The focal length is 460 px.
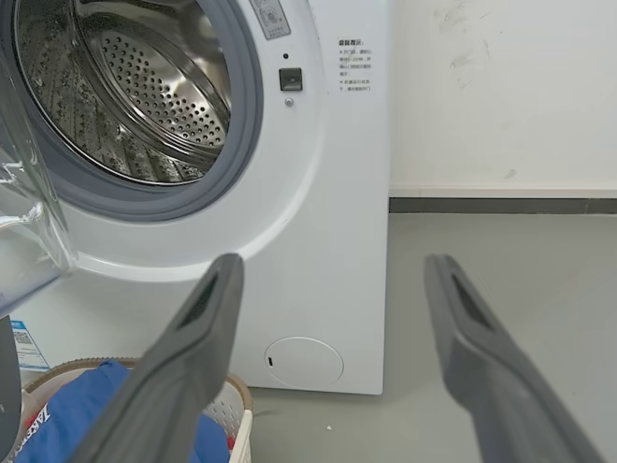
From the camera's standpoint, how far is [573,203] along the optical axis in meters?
1.087

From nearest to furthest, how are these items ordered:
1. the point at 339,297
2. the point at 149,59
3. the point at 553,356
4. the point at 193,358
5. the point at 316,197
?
the point at 193,358 → the point at 316,197 → the point at 339,297 → the point at 553,356 → the point at 149,59

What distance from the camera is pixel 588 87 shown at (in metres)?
0.955

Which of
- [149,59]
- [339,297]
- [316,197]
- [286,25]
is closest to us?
[286,25]

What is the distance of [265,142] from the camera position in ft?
1.642

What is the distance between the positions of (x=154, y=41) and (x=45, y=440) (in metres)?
0.653

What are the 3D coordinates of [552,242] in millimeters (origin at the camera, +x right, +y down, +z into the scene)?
(549, 25, 1016)

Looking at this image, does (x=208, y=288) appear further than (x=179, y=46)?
No

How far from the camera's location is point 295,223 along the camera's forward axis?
0.526 metres

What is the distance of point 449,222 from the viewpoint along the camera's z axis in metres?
1.119

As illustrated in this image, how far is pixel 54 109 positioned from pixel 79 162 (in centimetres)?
8.2

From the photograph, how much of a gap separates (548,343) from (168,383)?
836 mm

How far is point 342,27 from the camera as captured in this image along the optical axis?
410mm

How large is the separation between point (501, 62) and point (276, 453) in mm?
860

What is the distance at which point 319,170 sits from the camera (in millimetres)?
487

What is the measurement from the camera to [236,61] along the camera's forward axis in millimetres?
457

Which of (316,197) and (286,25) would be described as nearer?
(286,25)

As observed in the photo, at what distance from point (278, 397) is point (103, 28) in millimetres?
704

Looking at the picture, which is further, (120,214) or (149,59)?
(149,59)

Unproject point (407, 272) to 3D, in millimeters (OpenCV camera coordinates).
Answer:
(206, 86, 963)

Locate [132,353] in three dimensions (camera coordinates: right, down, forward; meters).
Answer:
(-0.265, 0.182, 0.696)

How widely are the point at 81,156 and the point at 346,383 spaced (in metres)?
0.484

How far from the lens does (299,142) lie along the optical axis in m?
0.492
